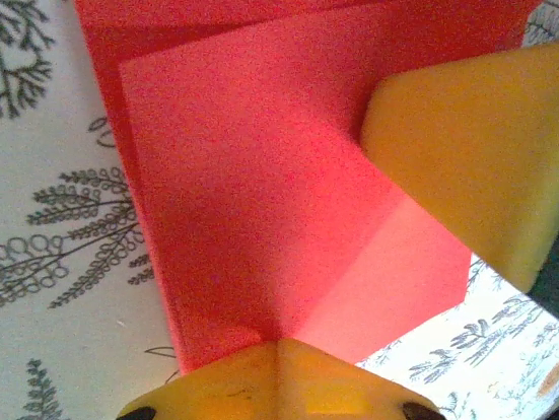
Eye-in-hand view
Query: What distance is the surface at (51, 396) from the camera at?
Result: roughly 0.068 metres
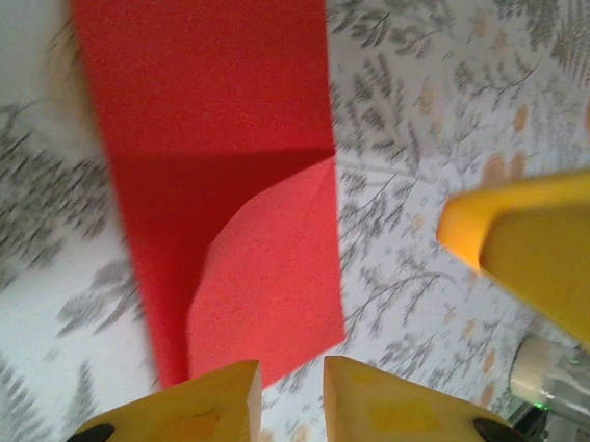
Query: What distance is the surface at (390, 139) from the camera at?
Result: roughly 0.207 metres
